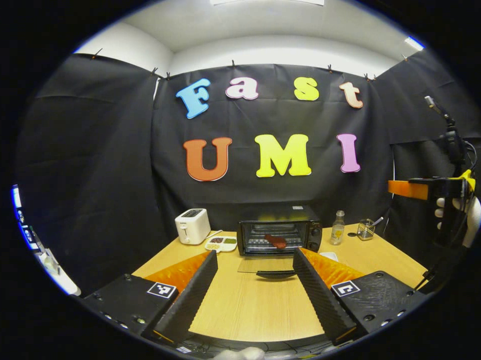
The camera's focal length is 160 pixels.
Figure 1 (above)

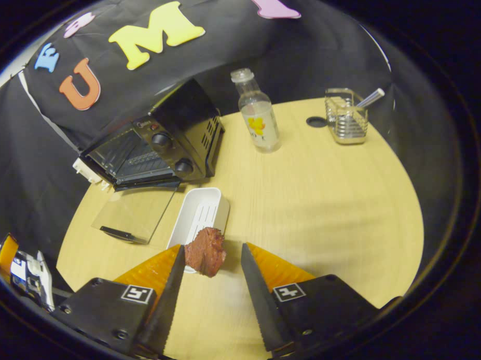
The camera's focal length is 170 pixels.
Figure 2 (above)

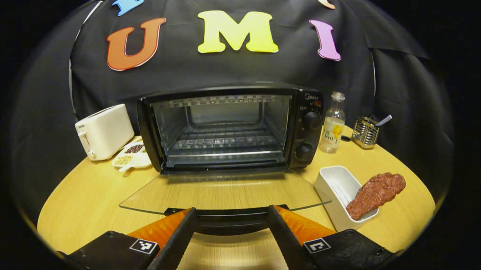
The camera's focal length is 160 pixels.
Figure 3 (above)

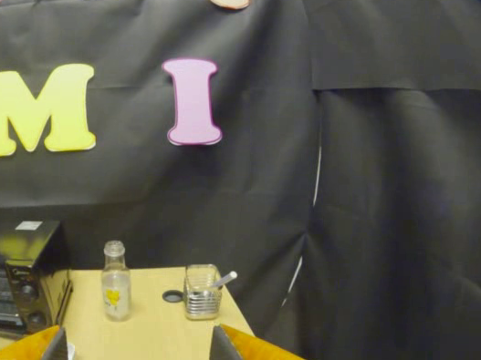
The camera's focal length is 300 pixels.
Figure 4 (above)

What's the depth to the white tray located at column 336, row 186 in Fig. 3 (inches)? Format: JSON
{"answer_in": 9.7}
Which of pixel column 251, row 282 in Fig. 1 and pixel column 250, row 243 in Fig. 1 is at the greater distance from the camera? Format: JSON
{"answer": "pixel column 250, row 243 in Fig. 1"}
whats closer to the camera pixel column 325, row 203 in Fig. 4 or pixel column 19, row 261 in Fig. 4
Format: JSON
{"answer": "pixel column 19, row 261 in Fig. 4"}
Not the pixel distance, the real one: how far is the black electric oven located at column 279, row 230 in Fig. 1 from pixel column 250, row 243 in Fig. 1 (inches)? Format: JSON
{"answer_in": 7.3}
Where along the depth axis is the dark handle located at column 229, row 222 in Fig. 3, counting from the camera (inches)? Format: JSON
{"answer_in": 5.2}
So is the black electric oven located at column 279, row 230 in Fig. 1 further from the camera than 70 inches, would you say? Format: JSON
{"answer": false}
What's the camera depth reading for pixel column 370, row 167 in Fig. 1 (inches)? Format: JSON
{"answer_in": 33.3}
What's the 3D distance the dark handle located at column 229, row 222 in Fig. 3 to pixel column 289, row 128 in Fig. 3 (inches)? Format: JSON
{"answer_in": 7.9}
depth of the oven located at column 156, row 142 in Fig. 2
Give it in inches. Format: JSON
{"answer_in": 9.0}
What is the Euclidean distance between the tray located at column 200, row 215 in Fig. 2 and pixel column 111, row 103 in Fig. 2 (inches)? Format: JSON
{"answer_in": 29.5}
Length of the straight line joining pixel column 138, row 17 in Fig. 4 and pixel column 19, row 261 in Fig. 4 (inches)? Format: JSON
{"answer_in": 33.1}
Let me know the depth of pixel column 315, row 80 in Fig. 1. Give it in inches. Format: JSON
{"answer_in": 34.4}
